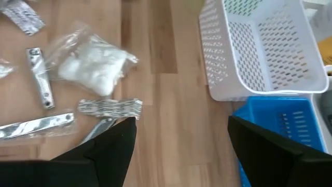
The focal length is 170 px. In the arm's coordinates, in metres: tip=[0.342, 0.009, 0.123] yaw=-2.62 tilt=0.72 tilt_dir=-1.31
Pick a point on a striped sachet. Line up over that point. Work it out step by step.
Striped sachet: pixel (110, 108)
Spot straight below the gripper: (154, 138)
Error right in the picture ≈ -0.061 m
Error up in the picture ≈ 0.034 m
Picture right, in the arm's axes = (cos(yaw), sin(yaw)) = (cos(-2.62), sin(-2.62)) = (-0.867, -0.498)
Picture up, in the arm's axes = (-sin(yaw), cos(yaw)) = (0.498, -0.867)
Move = error right * picture right + error up * picture up = -0.061 * (-0.867, -0.498) + 0.034 * (0.498, -0.867) = (0.070, 0.001) m
Goal = tip + move = (0.342, 0.009) + (0.070, 0.001) = (0.412, 0.010) m
Distance to move = sqrt(0.070^2 + 0.001^2) = 0.070 m
Already lined up (within 0.02 m)? 0.070 >= 0.02, so no
